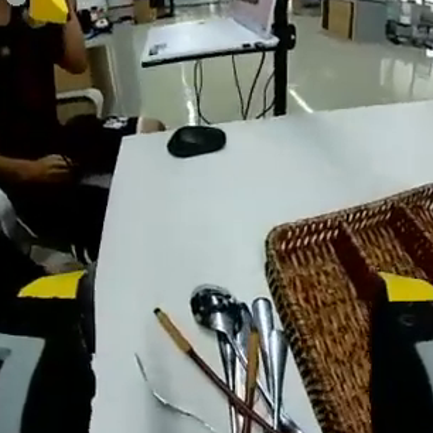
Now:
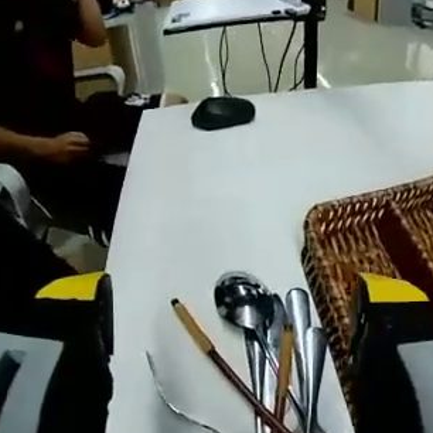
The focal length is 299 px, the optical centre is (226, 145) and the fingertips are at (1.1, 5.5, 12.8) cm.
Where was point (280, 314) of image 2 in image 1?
[247, 320]
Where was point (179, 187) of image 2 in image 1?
[156, 210]
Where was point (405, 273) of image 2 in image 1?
[362, 283]
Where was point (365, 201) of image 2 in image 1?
[320, 222]
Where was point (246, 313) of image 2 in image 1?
[219, 319]
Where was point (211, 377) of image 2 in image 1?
[191, 373]
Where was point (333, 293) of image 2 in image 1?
[289, 300]
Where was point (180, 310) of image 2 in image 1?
[162, 317]
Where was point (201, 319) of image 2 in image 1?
[180, 324]
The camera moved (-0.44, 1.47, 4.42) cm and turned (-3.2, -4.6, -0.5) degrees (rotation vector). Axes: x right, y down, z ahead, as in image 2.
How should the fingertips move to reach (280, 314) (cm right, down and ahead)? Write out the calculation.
Same point in image 1: (247, 320)
Lens distortion: too large to triangulate
Depth ≈ 21.3 cm
Right of the camera ≈ 4.5 cm
Down from the camera ≈ 13.8 cm
Offset = (right, down, depth) − fingertips = (4.5, 13.8, 21.3) − (1.1, 5.5, 12.8) = (3.4, 8.3, 8.5) cm
Between the fingers? no
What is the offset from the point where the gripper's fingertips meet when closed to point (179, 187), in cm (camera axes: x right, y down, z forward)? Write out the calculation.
Same point in image 1: (156, 210)
Lens distortion: small
Without the rotation = (156, 210) rotated by (3.2, 4.6, 0.5) degrees = (181, 191)
Parallax in y = 191 − 187 = 4 px, too small to triangulate
Depth ≈ 35.7 cm
Right of the camera = (x − centre x) × depth ÷ focal length = (179 − 226) × 35.7 ÷ 299 = -5.6 cm
Down from the camera = (y − centre y) × depth ÷ focal length = (187 − 145) × 35.7 ÷ 299 = 5.0 cm
Offset = (right, down, depth) − fingertips = (-5.6, 5.0, 35.7) − (1.1, 5.5, 12.8) = (-6.7, -0.5, 22.9) cm
Between the fingers? no
